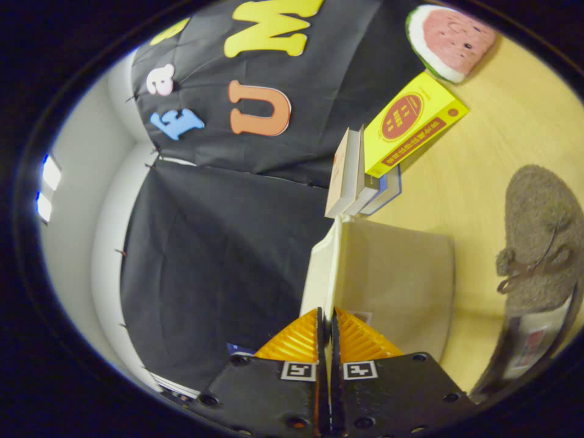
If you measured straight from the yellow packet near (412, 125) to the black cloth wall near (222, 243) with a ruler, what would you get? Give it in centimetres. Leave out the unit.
112.8
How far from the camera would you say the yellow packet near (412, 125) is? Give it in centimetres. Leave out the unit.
26.7
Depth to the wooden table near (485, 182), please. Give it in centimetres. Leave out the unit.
15.4
